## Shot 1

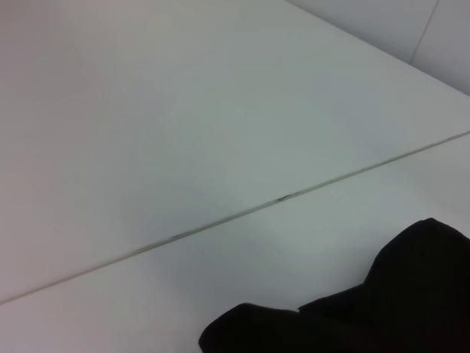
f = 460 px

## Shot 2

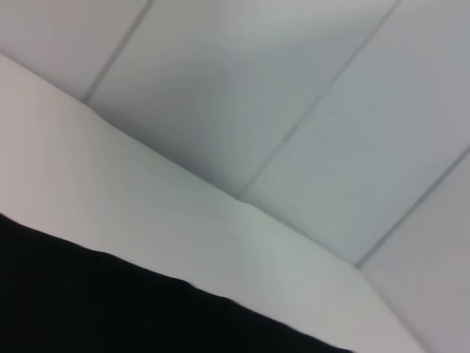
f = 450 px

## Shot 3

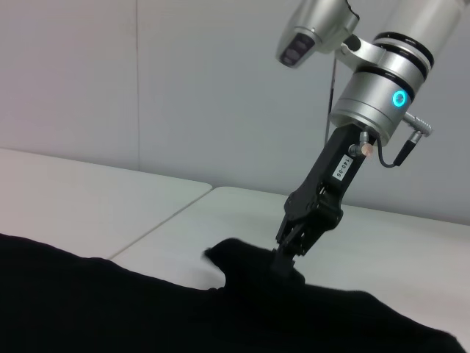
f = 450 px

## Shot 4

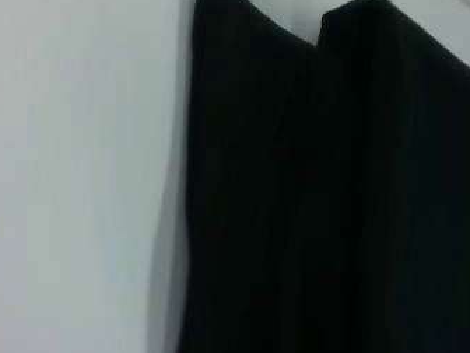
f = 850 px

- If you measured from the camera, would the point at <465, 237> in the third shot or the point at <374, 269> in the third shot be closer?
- The point at <374, 269> in the third shot.
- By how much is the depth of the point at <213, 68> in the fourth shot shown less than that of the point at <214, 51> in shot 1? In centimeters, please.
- 40.2 cm.
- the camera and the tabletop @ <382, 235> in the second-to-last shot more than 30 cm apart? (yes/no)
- Yes.
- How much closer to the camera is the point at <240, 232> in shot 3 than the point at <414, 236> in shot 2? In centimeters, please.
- 40.8 cm.
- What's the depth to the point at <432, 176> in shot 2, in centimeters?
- Around 106.2 cm.
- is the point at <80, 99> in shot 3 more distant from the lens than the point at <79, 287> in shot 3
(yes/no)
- Yes.
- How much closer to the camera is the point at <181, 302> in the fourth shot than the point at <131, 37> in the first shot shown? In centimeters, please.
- 41.5 cm.
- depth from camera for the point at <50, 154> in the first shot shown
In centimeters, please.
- Around 39.1 cm.
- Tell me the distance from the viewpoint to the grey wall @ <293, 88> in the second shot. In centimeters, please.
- Around 89.3 cm.
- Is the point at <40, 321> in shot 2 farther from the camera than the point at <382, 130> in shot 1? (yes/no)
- No.
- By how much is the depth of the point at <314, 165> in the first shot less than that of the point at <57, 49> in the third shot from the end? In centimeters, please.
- 28.8 cm.
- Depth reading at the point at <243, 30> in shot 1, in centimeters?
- Around 75.7 cm.
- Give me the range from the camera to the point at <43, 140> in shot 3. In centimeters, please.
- Around 100.9 cm.
